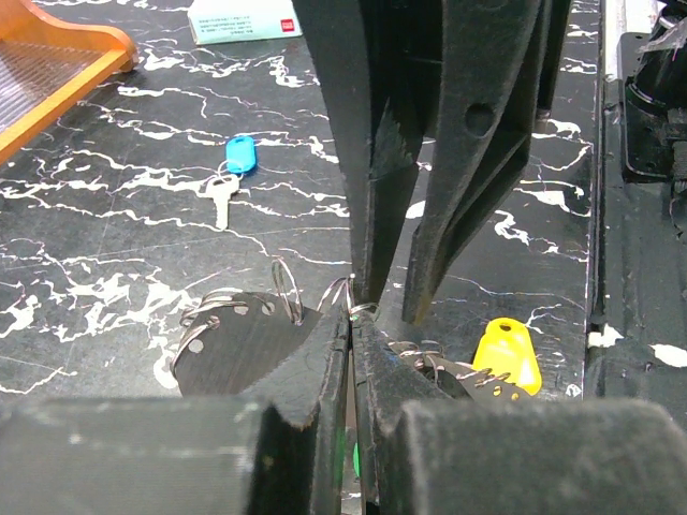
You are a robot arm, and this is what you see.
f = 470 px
The spot at column 380, row 77 nearer to the lens than the spot at column 56, row 52? Reply YES or NO.
Answer:
YES
how far apart the spot at column 569, row 279 and the spot at column 380, row 77
[m]
Answer:
0.182 m
Range to the spot at column 613, row 133, in m?
Answer:
0.340 m
The spot at column 151, row 373 further away than the spot at column 121, row 68? Reply YES or NO.
Answer:
NO
farther from camera: the spot at column 433, row 86 than the spot at column 569, row 279? Reply YES or NO.
Answer:
NO
Kindly provide the distance between the spot at column 121, row 68 and the spot at column 151, row 373. [m]
Answer:
0.347 m
How far off is the spot at column 433, row 86 from the spot at column 613, row 133, in m?
Answer:
0.253 m
